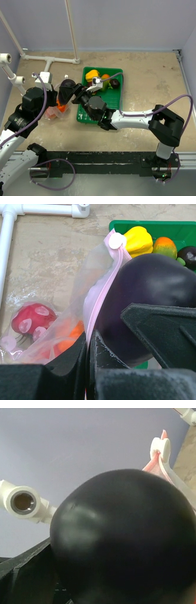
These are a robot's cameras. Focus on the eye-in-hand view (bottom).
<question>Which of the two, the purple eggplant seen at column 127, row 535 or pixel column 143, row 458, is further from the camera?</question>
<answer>Pixel column 143, row 458.</answer>
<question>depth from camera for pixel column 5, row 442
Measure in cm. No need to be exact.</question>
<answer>53 centimeters.</answer>
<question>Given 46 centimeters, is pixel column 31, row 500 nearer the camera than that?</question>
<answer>Yep.</answer>
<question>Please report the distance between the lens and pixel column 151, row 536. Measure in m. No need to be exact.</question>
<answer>0.10 meters.</answer>
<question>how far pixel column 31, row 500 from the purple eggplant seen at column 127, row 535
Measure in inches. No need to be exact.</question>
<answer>9 inches.</answer>
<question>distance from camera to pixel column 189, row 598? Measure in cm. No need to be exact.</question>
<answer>12 centimeters.</answer>
